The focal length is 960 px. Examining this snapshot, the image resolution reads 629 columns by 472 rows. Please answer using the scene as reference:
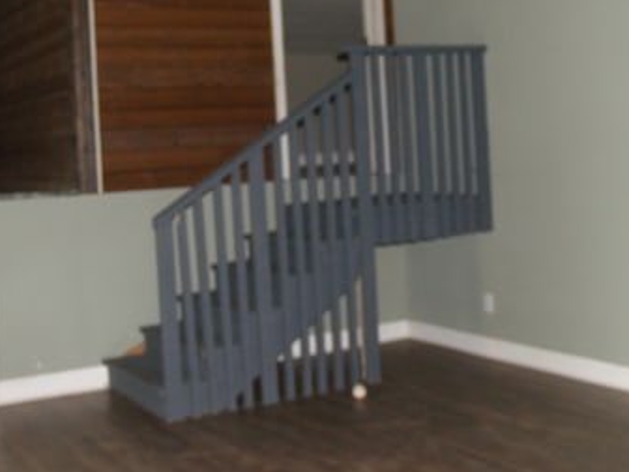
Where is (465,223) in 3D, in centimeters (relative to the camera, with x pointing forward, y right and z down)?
(591, 91, -8)

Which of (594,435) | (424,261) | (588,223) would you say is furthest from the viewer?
(424,261)

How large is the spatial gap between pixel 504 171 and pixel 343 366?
5.08ft

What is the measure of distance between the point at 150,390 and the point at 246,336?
580 mm

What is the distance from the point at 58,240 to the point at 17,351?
26.4 inches

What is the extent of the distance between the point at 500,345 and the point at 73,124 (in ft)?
9.76

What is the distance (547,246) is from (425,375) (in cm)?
103

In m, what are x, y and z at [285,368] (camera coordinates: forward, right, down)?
(5.32, -0.16, 0.71)

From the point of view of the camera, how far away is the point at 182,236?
16.7ft

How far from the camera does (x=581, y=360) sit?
5.51 meters

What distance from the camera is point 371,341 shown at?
547 centimetres

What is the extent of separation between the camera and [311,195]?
520 cm

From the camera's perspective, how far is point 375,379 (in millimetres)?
5512

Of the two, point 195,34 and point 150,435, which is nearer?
point 150,435

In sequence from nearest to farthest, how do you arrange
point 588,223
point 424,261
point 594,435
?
point 594,435 < point 588,223 < point 424,261

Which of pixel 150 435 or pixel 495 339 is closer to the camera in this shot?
pixel 150 435

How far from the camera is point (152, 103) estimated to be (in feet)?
19.4

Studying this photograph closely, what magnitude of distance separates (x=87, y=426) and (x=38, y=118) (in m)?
2.49

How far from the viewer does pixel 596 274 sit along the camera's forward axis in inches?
212

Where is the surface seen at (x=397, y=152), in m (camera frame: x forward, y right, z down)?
(5.67, 0.49, -0.49)

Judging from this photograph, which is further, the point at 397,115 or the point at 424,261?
the point at 424,261

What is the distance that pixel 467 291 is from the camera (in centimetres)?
635

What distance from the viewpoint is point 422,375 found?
227 inches
